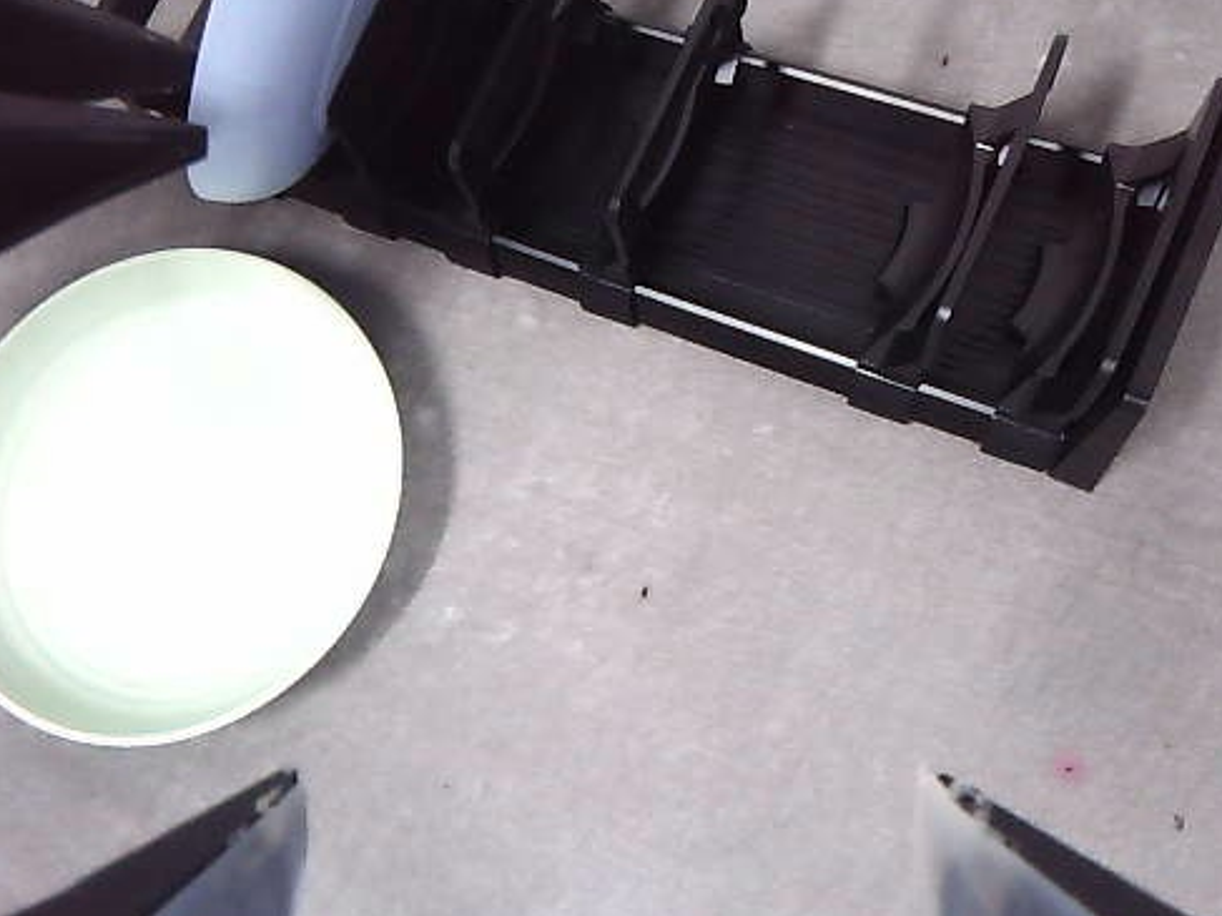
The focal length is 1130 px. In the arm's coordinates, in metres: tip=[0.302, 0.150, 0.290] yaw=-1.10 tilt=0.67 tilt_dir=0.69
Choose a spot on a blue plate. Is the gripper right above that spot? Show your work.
Blue plate: pixel (277, 89)
Where the gripper would land: (756, 871)
Offset right in the image ≈ -0.131 m
Offset up in the image ≈ 0.223 m
Image right, in the arm's axes = (cos(yaw), sin(yaw)) = (cos(-1.10), sin(-1.10)) = (0.454, -0.891)
Image up, in the arm's axes = (-sin(yaw), cos(yaw)) = (0.891, 0.454)
Move = offset right × image right + offset up × image up = -0.131 × (0.454, -0.891) + 0.223 × (0.891, 0.454) = (0.139, 0.218) m
Target = tip + move = (0.302, 0.150) + (0.139, 0.218) = (0.441, 0.368) m
Length of the move = √(0.139² + 0.218²) = 0.259 m
Lined up (within 0.02 m)? 0.259 ≥ 0.02, so no
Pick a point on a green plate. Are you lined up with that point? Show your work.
Green plate: pixel (164, 488)
Where the gripper would land: (756, 871)
Offset right in the image ≈ -0.238 m
Offset up in the image ≈ 0.152 m
Image right, in the arm's axes = (cos(yaw), sin(yaw)) = (cos(-1.10), sin(-1.10)) = (0.454, -0.891)
Image up, in the arm's axes = (-sin(yaw), cos(yaw)) = (0.891, 0.454)
Move = offset right × image right + offset up × image up = -0.238 × (0.454, -0.891) + 0.152 × (0.891, 0.454) = (0.027, 0.281) m
Target = tip + move = (0.302, 0.150) + (0.027, 0.281) = (0.329, 0.431) m
Length of the move = √(0.027² + 0.281²) = 0.282 m
Lined up (within 0.02 m)? 0.282 ≥ 0.02, so no
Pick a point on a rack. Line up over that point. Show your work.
Rack: pixel (814, 212)
Where the gripper would land: (756, 871)
Offset right in the image ≈ 0.028 m
Offset up in the image ≈ 0.245 m
Image right, in the arm's axes = (cos(yaw), sin(yaw)) = (cos(-1.10), sin(-1.10)) = (0.454, -0.891)
Image up, in the arm's axes = (-sin(yaw), cos(yaw)) = (0.891, 0.454)
Move = offset right × image right + offset up × image up = 0.028 × (0.454, -0.891) + 0.245 × (0.891, 0.454) = (0.231, 0.086) m
Target = tip + move = (0.302, 0.150) + (0.231, 0.086) = (0.533, 0.236) m
Length of the move = √(0.231² + 0.086²) = 0.246 m
Lined up already (within 0.02 m)? 0.246 ≥ 0.02, so no
